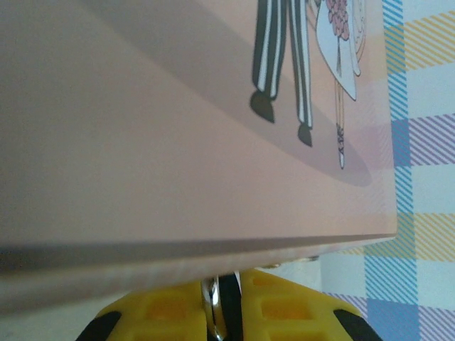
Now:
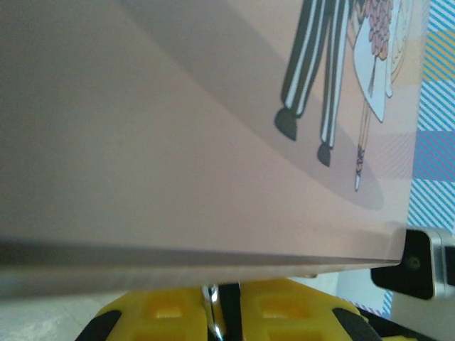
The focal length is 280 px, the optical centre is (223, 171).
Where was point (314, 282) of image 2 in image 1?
hidden
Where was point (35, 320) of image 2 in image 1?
out of view
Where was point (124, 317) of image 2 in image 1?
on the gripper
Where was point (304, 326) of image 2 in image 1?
on the gripper
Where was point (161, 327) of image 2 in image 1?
on the gripper
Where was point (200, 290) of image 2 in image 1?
on the gripper
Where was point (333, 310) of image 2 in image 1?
on the gripper
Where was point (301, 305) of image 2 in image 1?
on the gripper
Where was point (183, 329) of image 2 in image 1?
on the gripper
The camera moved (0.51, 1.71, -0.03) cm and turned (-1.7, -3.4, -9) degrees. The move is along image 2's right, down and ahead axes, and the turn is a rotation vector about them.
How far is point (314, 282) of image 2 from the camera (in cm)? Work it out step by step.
Same point in image 1: hidden, so can't triangulate
Depth ≈ 40.5 cm
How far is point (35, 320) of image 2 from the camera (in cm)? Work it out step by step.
Same point in image 1: out of view, so can't triangulate
Depth ≈ 10.1 cm
